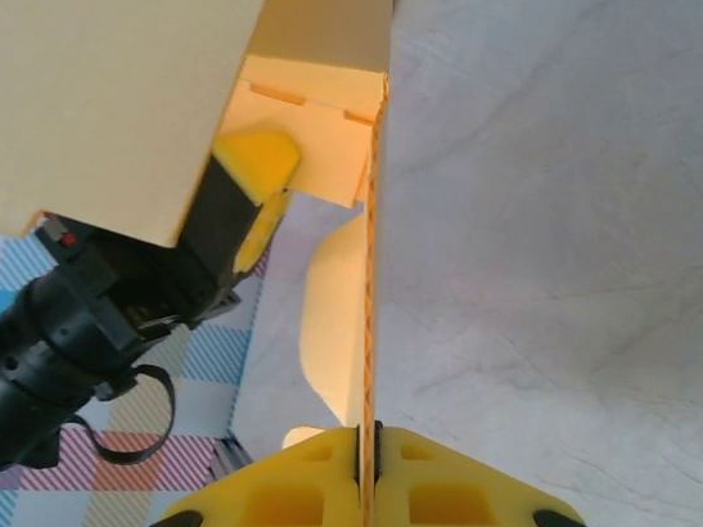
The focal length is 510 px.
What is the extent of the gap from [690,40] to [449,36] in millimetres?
234

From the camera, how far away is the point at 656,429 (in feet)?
0.721

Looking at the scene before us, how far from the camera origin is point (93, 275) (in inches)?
7.35

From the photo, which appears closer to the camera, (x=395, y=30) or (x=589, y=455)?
(x=589, y=455)

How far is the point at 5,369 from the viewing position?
21.2cm

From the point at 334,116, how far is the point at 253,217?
58 millimetres

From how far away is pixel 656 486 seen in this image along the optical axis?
21.5 cm

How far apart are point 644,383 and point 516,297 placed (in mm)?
94

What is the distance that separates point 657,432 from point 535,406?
6.9 cm

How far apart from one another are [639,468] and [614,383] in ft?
0.127

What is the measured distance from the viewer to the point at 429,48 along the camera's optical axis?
0.472 meters

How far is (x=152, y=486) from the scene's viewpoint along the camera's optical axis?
75.5 cm

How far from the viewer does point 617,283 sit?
0.252 m

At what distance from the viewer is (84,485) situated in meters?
0.707

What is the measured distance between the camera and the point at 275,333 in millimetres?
663

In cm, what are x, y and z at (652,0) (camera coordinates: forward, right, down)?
(27.0, 16.3, -14.3)

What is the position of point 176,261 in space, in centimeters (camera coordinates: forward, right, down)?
(21.3, -7.3, -0.1)

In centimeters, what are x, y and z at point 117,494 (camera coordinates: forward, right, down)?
(73.0, -34.0, 33.5)

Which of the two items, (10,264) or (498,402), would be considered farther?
(10,264)

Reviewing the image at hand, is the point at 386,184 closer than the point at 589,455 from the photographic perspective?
No

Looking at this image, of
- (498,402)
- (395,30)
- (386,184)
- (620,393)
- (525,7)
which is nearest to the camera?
(620,393)

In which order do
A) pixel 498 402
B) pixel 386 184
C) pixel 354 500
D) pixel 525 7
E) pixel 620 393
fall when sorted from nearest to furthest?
pixel 354 500 < pixel 620 393 < pixel 498 402 < pixel 525 7 < pixel 386 184

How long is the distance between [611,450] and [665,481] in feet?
0.086
